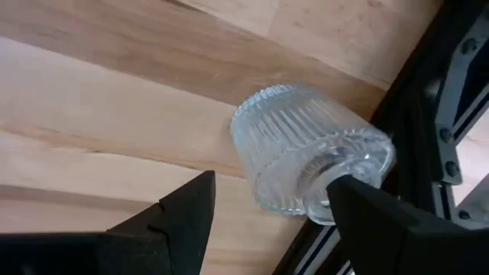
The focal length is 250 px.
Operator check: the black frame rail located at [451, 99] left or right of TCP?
right

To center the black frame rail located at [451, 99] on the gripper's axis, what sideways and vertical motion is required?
right by 11.7 cm, up by 2.4 cm

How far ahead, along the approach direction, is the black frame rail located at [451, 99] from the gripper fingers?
5.9 cm

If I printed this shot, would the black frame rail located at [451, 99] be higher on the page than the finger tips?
yes

